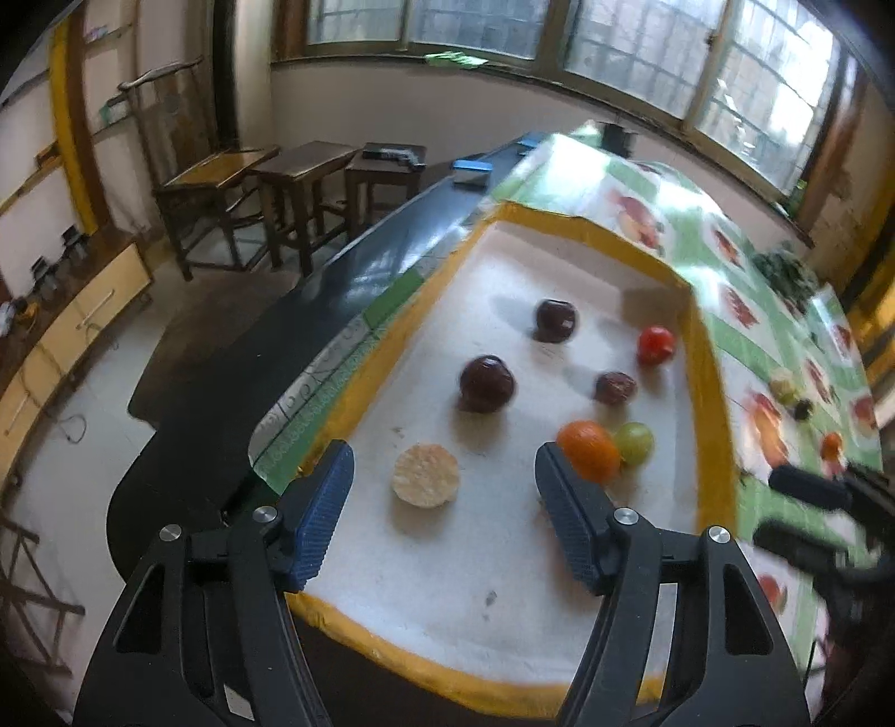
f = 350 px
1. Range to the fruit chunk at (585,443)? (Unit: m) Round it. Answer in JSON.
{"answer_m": 0.15}
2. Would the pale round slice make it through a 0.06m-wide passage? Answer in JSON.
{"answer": true}
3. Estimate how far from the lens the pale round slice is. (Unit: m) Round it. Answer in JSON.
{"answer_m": 0.14}
